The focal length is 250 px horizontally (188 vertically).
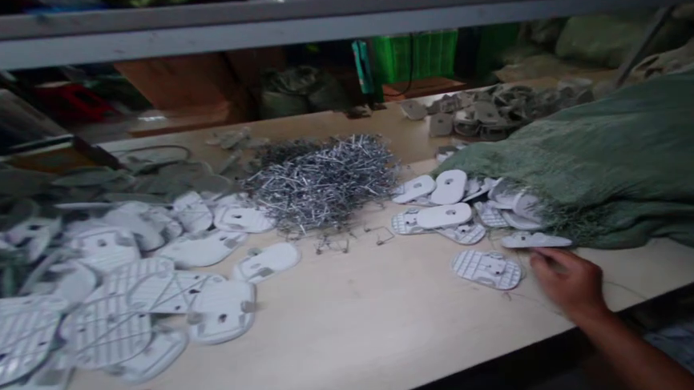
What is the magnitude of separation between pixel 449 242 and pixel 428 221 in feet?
0.234

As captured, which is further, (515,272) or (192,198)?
(192,198)

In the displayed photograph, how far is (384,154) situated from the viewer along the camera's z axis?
585mm

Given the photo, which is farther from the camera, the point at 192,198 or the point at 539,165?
the point at 192,198

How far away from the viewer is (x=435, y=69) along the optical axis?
2.331 m

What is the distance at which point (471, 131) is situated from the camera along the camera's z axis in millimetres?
811

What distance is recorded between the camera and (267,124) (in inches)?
44.80

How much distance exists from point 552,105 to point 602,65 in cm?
154.9

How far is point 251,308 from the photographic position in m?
0.449

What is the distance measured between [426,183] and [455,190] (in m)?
0.079

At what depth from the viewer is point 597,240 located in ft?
1.237

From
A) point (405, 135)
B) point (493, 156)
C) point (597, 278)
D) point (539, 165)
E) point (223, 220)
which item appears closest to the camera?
point (597, 278)

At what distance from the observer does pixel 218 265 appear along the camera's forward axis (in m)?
0.551

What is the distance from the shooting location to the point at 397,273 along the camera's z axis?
439 millimetres

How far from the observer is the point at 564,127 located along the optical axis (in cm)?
52.3

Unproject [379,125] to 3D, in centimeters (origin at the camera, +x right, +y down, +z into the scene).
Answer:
(13.3, -34.5, 99.3)

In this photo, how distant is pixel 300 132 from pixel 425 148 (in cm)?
48.0

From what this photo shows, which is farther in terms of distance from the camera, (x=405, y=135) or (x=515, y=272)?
(x=405, y=135)

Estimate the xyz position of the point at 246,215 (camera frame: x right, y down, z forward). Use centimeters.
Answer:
(-21.4, 6.5, 63.0)

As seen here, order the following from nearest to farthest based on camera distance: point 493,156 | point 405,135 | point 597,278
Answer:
point 597,278
point 493,156
point 405,135

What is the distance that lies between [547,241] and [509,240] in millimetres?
66

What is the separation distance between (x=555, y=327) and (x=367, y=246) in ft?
1.184

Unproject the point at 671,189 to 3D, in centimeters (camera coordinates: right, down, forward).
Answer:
(55.1, -1.9, 32.8)
